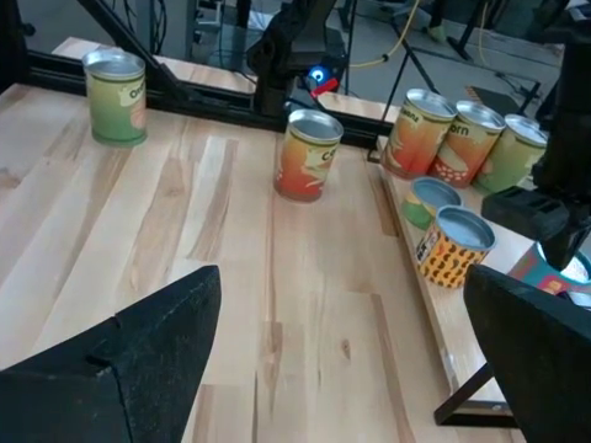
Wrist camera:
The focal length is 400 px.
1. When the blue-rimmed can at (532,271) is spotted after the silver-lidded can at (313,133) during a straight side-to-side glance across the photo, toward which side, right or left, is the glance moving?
Right.
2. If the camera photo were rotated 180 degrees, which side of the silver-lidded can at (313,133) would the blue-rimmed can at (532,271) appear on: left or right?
Left.
